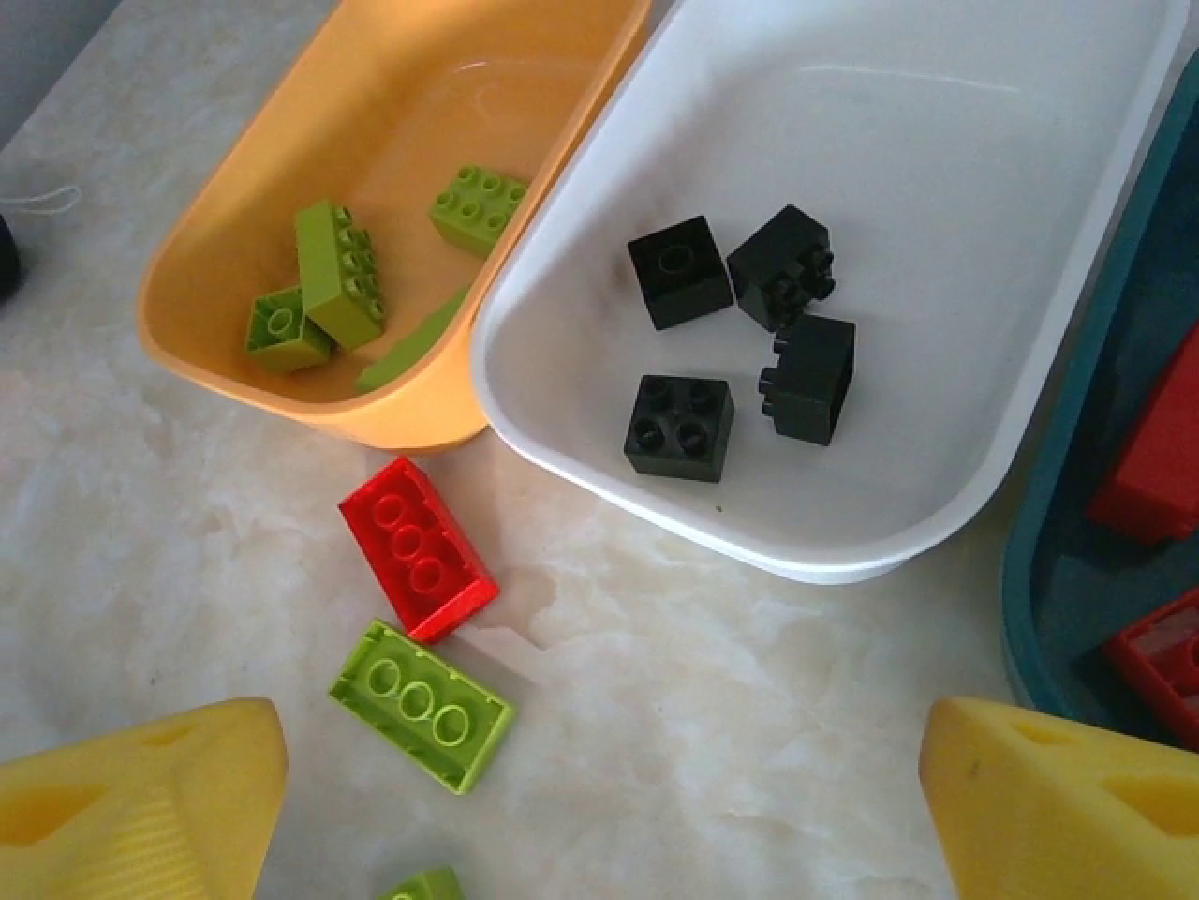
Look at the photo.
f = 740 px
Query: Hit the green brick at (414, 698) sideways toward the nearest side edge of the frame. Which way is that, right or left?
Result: left
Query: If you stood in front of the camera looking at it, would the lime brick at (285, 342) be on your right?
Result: yes
